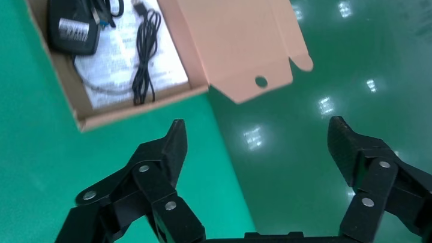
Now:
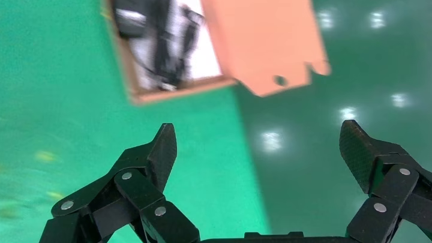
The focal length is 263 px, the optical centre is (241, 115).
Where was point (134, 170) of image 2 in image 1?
on the gripper
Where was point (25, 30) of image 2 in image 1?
out of view
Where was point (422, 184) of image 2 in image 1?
on the gripper
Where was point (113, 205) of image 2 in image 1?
on the gripper
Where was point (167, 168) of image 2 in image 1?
on the gripper
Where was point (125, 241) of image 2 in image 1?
out of view
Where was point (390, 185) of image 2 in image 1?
on the gripper
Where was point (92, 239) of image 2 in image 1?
on the gripper
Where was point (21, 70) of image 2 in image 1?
out of view
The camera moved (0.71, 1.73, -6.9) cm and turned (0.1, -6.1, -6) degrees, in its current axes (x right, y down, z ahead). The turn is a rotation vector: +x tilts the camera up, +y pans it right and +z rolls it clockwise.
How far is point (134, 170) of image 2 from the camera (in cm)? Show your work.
Same point in image 1: it moves with the camera, so can't triangulate
Estimated depth ≈ 10.3 cm
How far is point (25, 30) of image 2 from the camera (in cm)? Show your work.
Same point in image 1: out of view, so can't triangulate
Estimated depth ≈ 36.3 cm
